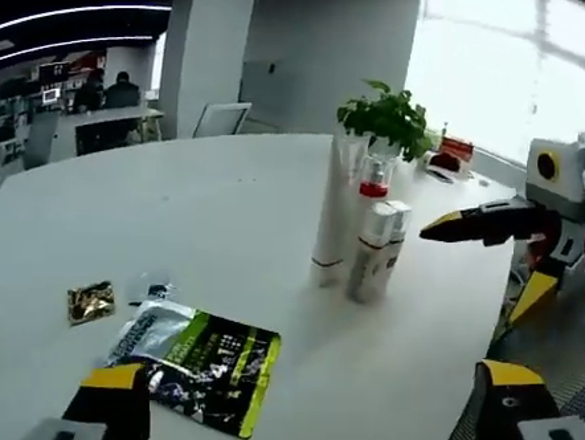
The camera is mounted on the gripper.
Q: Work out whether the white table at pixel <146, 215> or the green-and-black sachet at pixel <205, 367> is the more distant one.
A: the white table
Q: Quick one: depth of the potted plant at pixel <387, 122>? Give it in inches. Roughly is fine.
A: 38 in
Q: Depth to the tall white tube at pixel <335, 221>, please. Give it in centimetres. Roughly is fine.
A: 32 cm
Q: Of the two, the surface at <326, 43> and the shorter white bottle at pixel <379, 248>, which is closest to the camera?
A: the shorter white bottle at pixel <379, 248>
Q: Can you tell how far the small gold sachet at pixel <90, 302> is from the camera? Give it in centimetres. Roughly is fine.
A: 26 cm
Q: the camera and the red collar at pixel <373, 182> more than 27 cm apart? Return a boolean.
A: true
